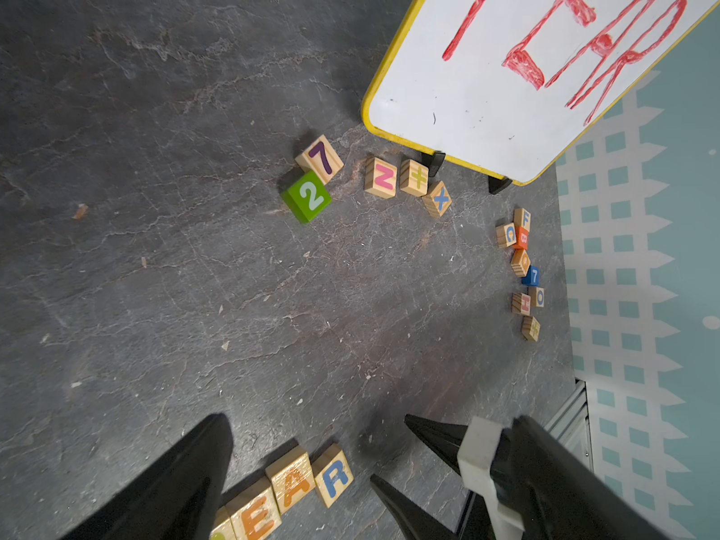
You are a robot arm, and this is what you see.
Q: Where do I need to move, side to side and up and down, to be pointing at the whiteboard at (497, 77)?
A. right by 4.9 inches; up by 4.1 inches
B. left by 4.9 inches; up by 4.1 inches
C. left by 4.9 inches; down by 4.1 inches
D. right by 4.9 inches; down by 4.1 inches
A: A.
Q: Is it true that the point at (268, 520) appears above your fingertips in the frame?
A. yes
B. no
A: B.
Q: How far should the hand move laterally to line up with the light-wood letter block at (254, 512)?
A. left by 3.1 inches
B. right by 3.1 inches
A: A.
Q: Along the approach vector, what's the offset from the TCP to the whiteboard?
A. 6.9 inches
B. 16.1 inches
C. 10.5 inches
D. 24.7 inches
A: C.
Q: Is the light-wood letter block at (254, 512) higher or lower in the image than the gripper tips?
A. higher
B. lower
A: B.
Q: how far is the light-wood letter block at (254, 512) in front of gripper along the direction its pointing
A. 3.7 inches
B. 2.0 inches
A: B.
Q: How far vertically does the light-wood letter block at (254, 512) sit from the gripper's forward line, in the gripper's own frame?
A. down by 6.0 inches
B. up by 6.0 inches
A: A.
